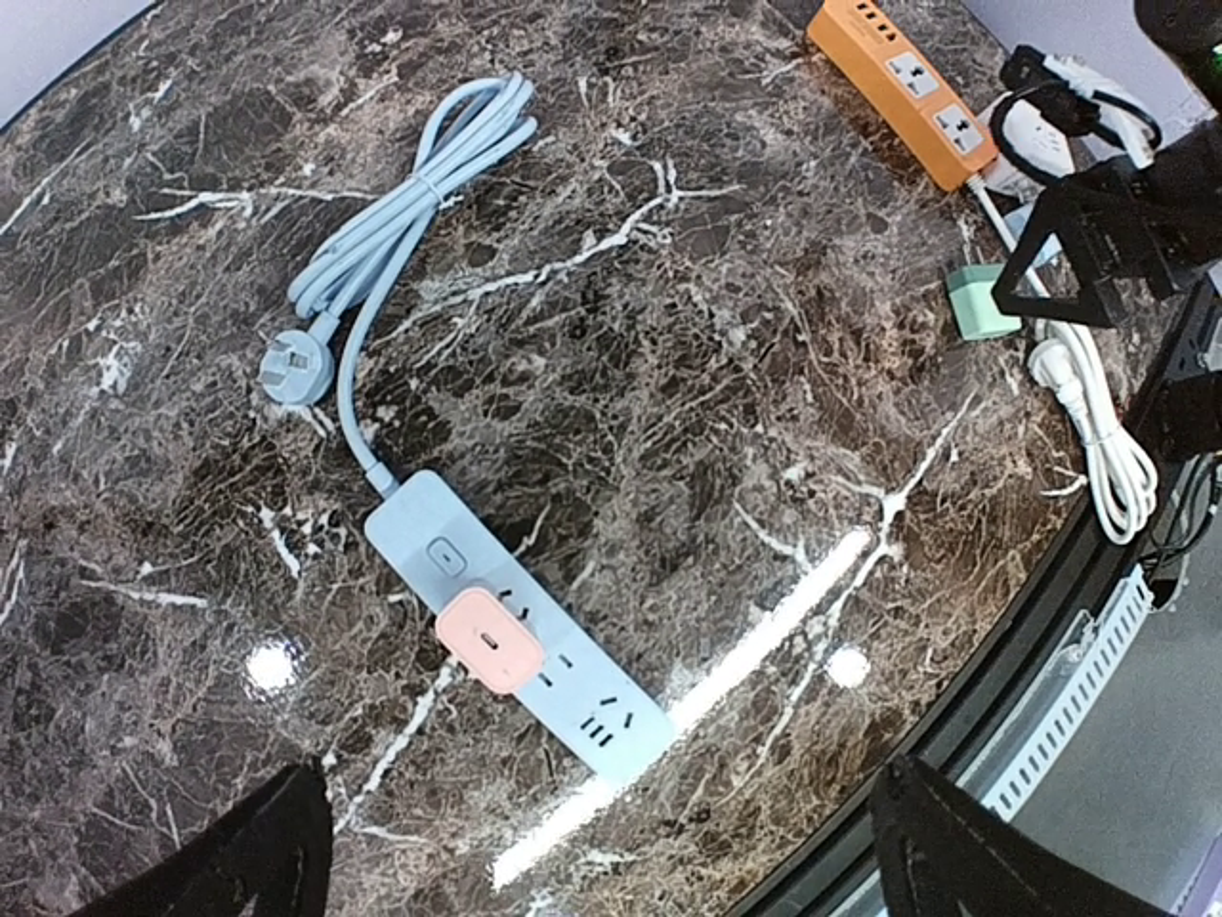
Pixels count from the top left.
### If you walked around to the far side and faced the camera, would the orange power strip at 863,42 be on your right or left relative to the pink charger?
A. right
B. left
B.

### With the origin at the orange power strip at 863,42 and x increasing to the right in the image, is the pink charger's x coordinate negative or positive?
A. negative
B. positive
A.

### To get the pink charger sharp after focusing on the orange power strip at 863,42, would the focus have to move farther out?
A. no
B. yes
A.

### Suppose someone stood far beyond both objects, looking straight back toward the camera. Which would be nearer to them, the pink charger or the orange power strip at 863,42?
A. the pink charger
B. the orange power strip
B.

